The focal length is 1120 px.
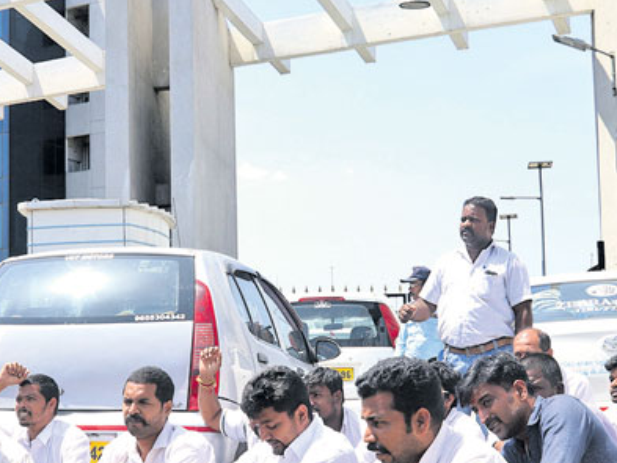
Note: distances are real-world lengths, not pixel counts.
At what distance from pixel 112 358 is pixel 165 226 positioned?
38.1 ft

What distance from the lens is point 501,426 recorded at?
4397mm

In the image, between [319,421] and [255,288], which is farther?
[255,288]

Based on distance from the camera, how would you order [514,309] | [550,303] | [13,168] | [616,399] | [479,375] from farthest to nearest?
[13,168]
[550,303]
[514,309]
[616,399]
[479,375]

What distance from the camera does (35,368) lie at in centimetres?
598

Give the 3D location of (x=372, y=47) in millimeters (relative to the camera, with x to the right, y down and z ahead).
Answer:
(1196, -3443, 21407)

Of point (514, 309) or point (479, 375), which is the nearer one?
point (479, 375)

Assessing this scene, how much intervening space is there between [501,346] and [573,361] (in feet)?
2.98

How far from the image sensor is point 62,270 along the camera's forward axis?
21.2ft

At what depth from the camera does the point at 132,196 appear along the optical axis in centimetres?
1988

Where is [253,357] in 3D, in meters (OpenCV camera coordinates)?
(-0.32, 0.73, 6.48)

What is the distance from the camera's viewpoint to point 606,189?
64.7 feet

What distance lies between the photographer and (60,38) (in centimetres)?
2203

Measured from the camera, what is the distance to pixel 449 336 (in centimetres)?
721

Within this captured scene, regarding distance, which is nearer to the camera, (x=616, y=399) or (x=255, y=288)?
(x=616, y=399)

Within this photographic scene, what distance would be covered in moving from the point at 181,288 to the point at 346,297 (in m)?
6.60

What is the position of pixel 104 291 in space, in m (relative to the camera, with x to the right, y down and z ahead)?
(-1.16, 0.34, 6.28)

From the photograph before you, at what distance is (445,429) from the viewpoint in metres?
3.55

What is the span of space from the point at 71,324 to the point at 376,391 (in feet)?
9.95

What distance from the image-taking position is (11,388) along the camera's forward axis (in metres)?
5.95

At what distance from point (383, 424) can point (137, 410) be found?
1.88 m

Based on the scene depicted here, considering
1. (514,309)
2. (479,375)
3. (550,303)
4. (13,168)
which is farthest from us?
(13,168)

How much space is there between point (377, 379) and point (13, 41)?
4359 centimetres
